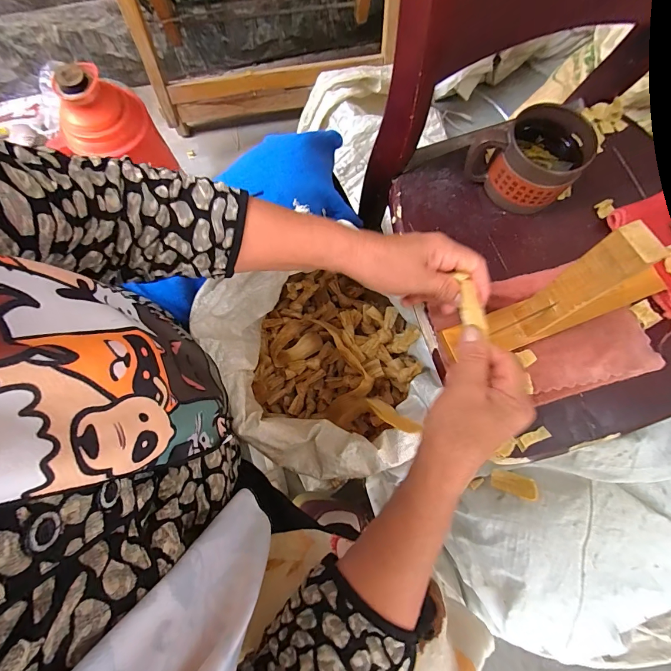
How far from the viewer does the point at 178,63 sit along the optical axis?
1.00 metres

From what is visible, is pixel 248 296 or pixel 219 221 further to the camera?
pixel 248 296

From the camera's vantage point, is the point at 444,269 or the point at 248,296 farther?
the point at 248,296

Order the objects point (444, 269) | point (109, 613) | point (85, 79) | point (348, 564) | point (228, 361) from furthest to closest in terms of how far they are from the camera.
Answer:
1. point (85, 79)
2. point (228, 361)
3. point (444, 269)
4. point (348, 564)
5. point (109, 613)

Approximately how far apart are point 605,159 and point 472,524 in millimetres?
548

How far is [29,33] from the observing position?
82.7 cm

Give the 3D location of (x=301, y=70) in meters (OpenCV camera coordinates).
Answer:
(-0.077, -0.606, 0.794)

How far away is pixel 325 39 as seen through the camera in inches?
40.89

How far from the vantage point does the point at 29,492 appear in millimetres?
136

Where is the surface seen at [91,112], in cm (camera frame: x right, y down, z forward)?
(-42.0, -38.4, 59.9)

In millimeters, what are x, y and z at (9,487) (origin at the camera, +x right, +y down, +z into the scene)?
(-121, 56, 129)

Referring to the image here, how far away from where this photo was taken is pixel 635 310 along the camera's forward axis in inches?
16.13

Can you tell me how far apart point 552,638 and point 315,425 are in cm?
48.5

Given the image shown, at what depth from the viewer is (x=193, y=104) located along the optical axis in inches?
35.02

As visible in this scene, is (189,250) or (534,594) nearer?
(189,250)

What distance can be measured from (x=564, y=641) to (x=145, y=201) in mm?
759

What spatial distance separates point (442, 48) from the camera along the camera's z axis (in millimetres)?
326

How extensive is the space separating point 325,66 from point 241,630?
99.6 cm

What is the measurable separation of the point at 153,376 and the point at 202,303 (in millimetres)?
189

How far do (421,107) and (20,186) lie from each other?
354 millimetres

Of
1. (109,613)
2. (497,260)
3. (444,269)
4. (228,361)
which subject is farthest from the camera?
(497,260)

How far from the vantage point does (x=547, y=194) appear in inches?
15.83

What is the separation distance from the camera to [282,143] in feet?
1.34
